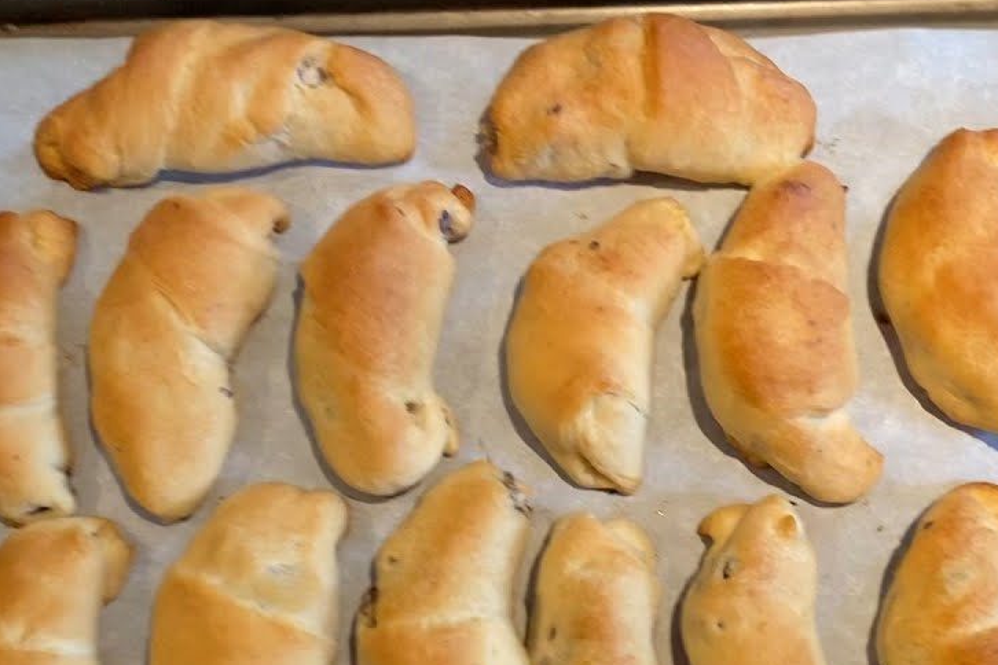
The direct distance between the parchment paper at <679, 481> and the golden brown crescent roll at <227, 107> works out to 16.6 centimeters.
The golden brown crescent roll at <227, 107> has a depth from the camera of 37.2 centimeters.
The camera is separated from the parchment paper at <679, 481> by 37.5 centimeters.
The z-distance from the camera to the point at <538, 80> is 37.6 centimeters.
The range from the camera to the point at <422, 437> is 36.2 centimeters.
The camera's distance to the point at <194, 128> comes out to 37.5 centimeters.
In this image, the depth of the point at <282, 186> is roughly 38.9 centimeters.
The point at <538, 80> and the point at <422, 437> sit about 10.8 centimeters from each other.
